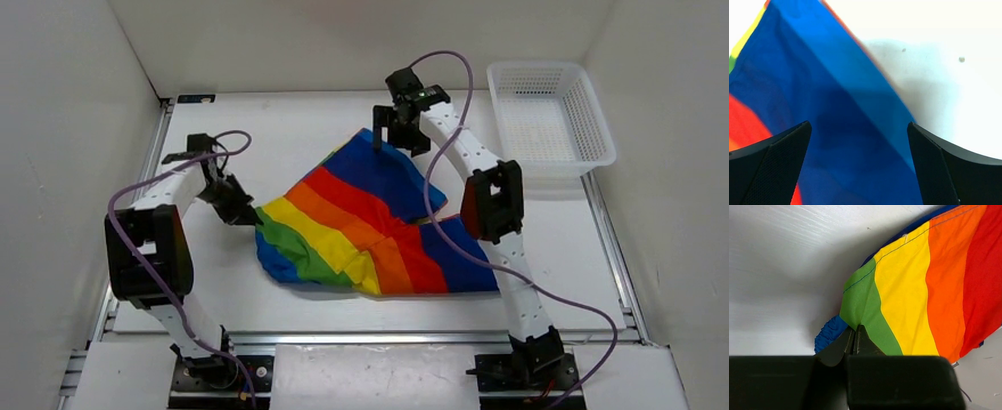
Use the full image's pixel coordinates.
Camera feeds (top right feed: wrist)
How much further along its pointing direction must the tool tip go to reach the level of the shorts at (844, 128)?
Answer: 18 millimetres
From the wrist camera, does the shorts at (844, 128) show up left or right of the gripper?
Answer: left
